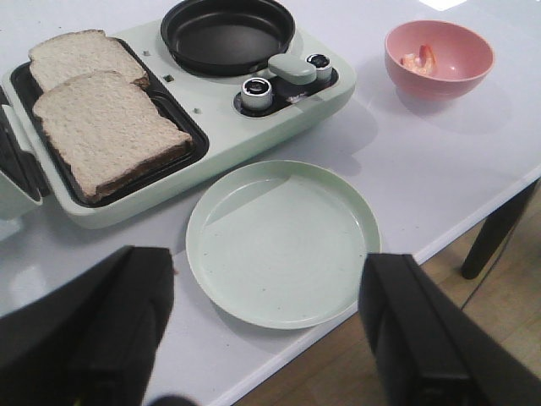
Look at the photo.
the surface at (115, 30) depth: 0.642 metres
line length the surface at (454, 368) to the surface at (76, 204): 0.361 metres
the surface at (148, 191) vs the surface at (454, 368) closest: the surface at (454, 368)
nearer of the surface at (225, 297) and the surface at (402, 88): the surface at (225, 297)
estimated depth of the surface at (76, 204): 0.369 metres
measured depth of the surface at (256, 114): 0.438 metres
